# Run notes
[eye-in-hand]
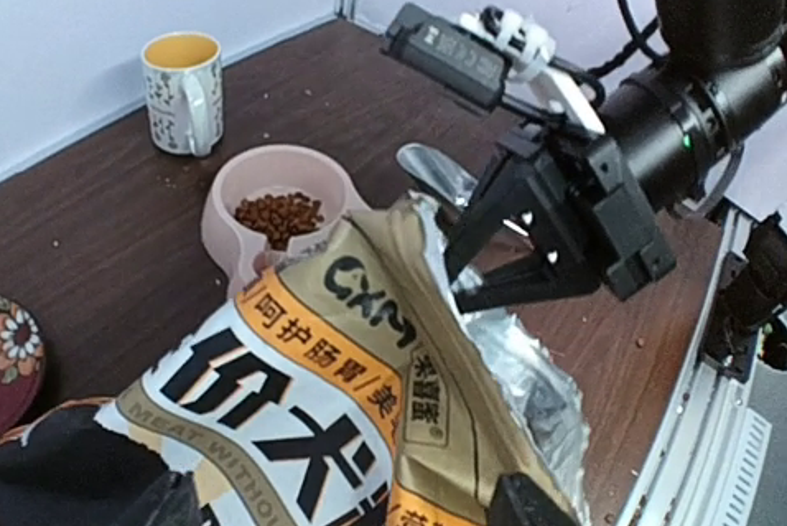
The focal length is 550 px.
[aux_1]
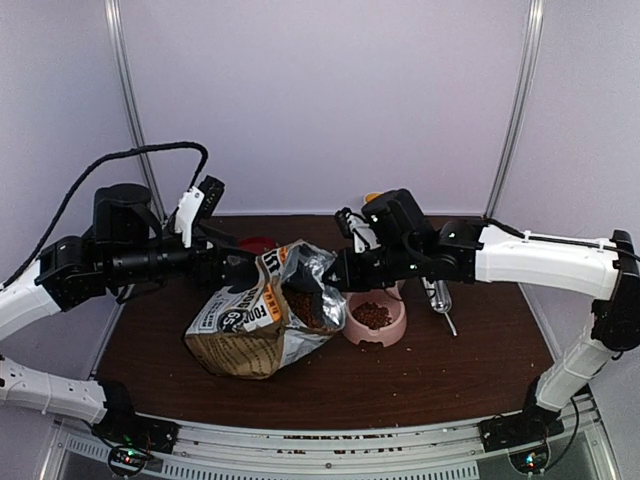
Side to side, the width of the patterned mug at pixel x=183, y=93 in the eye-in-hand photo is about 8.6cm.
